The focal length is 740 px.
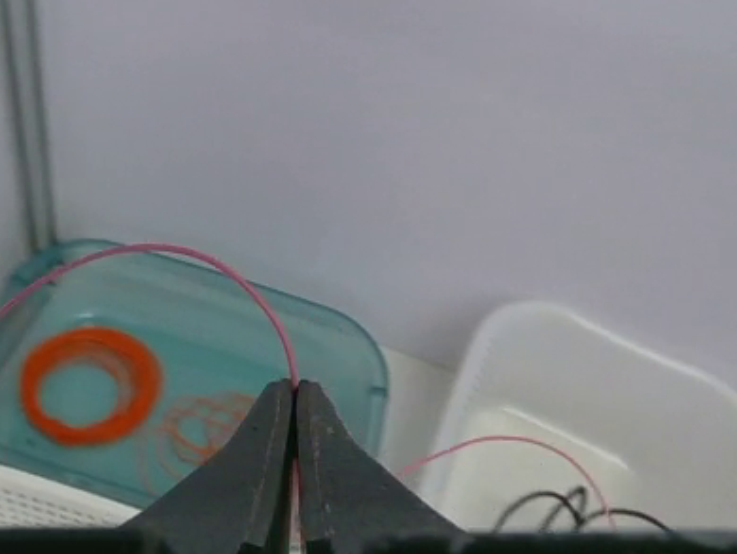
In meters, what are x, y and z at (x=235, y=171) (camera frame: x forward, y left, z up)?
(0.683, 0.128, 0.097)

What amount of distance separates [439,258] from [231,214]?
207 mm

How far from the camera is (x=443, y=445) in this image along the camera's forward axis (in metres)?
0.59

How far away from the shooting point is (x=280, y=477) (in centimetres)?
9.4

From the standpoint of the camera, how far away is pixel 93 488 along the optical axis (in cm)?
62.4

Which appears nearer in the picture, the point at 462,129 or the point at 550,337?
the point at 462,129

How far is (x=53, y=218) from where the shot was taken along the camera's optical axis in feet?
2.56

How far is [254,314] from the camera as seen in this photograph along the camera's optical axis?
30.57 inches

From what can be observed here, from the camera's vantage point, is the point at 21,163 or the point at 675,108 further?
the point at 21,163

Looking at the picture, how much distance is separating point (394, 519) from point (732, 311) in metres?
0.69

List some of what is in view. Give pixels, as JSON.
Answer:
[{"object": "thin pink wire", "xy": [150, 246]}]

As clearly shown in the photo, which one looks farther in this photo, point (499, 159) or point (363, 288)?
point (363, 288)

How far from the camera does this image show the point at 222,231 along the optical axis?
746mm

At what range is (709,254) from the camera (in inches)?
25.51

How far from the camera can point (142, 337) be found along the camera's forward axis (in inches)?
29.57

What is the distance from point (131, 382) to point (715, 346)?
561mm

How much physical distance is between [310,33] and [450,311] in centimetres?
31.8

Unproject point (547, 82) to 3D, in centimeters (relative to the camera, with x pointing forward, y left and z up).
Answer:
(56.4, -12.8, 14.2)
